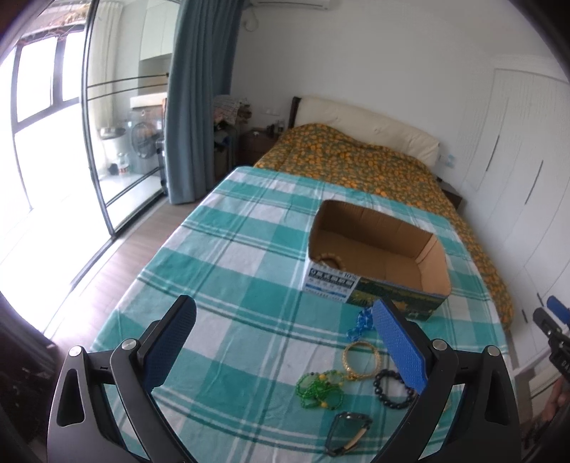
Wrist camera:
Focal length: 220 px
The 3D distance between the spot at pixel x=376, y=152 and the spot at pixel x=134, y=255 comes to 230.8 cm.
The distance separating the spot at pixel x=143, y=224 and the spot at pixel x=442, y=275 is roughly 192.9 cm.
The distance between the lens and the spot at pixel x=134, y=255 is 130.3 cm.
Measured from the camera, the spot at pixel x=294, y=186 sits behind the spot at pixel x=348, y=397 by 47.5 cm.
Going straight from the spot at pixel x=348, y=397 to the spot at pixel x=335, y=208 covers 38.2 cm.
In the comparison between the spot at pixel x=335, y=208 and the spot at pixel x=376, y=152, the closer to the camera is the spot at pixel x=335, y=208.
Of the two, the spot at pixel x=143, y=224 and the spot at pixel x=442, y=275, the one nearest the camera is the spot at pixel x=442, y=275.
